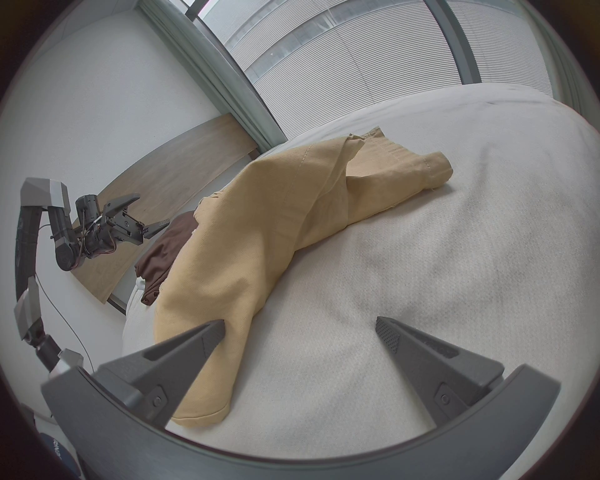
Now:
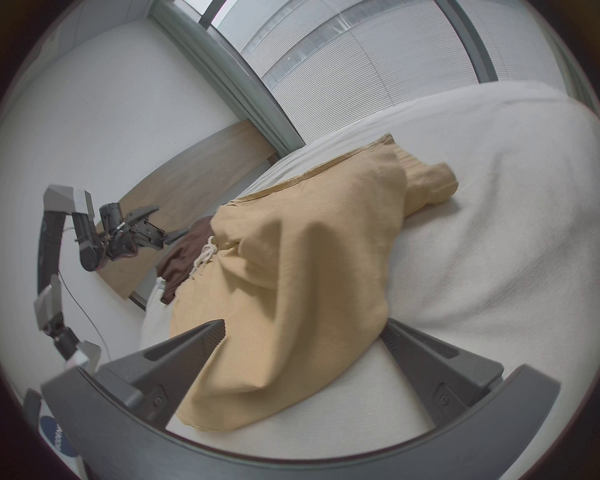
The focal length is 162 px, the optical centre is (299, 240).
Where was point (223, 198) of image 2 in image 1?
[204, 193]
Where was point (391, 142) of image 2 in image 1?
[380, 135]
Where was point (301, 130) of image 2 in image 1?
[283, 126]
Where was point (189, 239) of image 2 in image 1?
[170, 235]
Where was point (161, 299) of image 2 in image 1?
[142, 300]
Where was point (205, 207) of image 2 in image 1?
[185, 202]
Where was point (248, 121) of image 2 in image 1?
[230, 115]
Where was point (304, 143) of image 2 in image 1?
[286, 139]
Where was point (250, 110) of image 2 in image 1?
[233, 104]
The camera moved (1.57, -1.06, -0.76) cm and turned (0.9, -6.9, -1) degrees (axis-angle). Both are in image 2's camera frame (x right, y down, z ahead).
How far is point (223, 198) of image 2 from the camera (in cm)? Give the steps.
Same point in image 1: (204, 193)
Lens distortion: too large to triangulate
Depth ≈ 100.5 cm
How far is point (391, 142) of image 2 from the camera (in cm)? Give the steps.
Same point in image 1: (380, 135)
Lens distortion: too large to triangulate
Depth ≈ 22.2 cm
